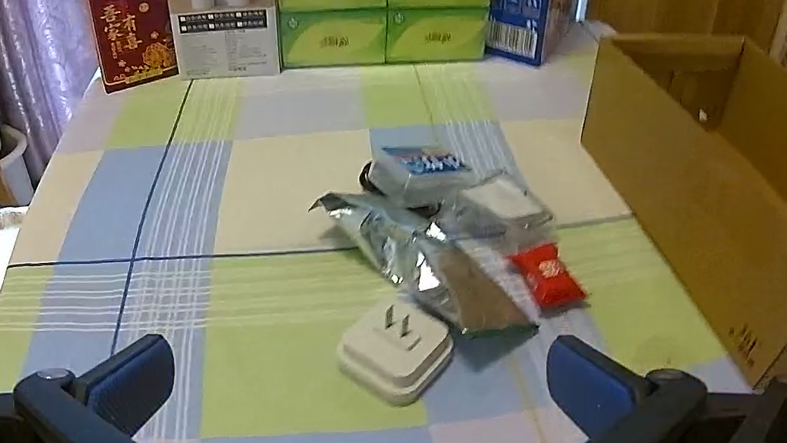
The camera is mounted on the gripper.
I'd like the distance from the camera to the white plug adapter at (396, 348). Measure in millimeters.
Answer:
It's 362 millimeters away.
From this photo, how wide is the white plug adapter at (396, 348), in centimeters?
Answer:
Somewhere near 6.3 centimeters.
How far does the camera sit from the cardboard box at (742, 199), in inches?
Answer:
Somewhere near 13.6 inches.
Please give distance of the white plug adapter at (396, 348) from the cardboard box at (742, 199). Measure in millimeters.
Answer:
Approximately 267 millimeters.
